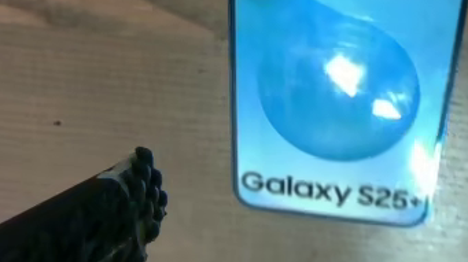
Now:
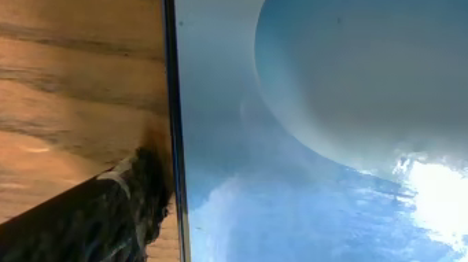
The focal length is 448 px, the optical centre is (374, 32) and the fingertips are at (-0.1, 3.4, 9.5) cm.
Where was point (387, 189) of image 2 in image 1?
[357, 26]
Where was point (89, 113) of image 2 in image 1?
out of view
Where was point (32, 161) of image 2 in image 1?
[139, 16]
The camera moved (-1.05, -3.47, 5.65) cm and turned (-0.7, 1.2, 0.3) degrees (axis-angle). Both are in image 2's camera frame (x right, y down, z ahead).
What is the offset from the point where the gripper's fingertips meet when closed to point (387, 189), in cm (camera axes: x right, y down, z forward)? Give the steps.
Match in image 1: (357, 26)
Lens distortion: small
With the camera's turn undone = (357, 26) rotated by (0.7, -1.2, -0.3) degrees = (348, 21)
Shift in y = 21 - 189 = -168 px
Pixels from centre = 21 - 32 = -11 px
Depth = (focal length * move down - pixels from centre * move ahead) / shift = (448 * (-3.47) - (-11) * 5.65) / (-168) = (-1554.56 - (-62.15)) / (-168) = -1492.41 / (-168) = 8.9 cm
Right of the camera = (x - centre x) * depth / focal length = (387 - 374) * 8.9 / 448 = 0.3 cm
Down from the camera = (y - centre y) * depth / focal length = (189 - 32) * 8.9 / 448 = 3.1 cm
From the fingertips = (right, down, depth) - fingertips = (0.3, 3.1, 8.9) - (-0.1, 3.4, 9.5) = (0.4, -0.3, -0.6) cm
Is that point where the fingertips would close? yes
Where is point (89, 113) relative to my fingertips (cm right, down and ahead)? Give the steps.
Match in image 1: out of view, so can't triangulate
Depth by eye: about 9.1 cm
Right of the camera = (x - centre x) * depth / focal length = (89 - 374) * 9.1 / 448 = -5.8 cm
Down from the camera = (y - centre y) * depth / focal length = (113 - 32) * 9.1 / 448 = 1.6 cm
From the fingertips = (right, down, depth) - fingertips = (-5.8, 1.6, 9.1) - (-0.1, 3.4, 9.5) = (-5.7, -1.8, -0.4) cm
Is that point where the fingertips would close? no
